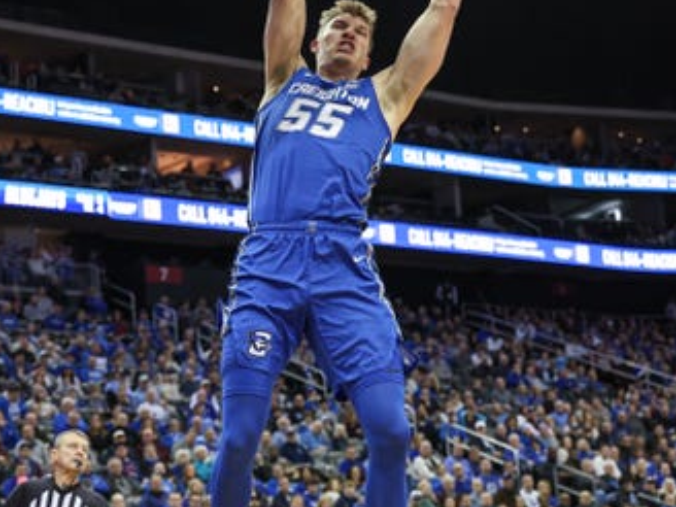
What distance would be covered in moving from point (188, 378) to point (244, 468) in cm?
1963

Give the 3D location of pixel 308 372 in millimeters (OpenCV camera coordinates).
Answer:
(-549, 2176, 27573)

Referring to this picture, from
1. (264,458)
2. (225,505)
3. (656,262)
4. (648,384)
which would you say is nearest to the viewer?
(225,505)

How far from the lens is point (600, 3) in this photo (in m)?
43.5

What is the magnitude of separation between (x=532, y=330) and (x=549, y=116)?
8.84 metres

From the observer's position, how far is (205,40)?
36009mm

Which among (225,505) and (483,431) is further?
(483,431)

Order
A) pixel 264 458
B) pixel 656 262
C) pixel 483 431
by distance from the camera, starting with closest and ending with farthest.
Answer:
pixel 264 458 → pixel 483 431 → pixel 656 262

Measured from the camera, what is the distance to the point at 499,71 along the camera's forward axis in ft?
138

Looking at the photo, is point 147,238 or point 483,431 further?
point 147,238

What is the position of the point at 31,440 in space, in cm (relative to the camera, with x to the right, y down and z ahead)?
(-382, 233, 1862)

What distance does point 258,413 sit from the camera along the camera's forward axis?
521cm

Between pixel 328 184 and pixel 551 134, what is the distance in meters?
39.6

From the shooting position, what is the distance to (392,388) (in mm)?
5247

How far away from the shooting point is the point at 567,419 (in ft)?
93.2

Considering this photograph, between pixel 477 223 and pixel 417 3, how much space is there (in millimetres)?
6209

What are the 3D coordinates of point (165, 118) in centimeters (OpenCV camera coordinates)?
(-379, -297, 3305)

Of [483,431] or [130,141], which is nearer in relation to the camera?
[483,431]

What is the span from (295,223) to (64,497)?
4139 millimetres

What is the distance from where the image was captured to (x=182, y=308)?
3097cm

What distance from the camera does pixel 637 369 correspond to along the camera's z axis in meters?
35.0

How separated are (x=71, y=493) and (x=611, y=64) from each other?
3677cm

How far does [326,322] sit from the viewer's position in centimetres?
535
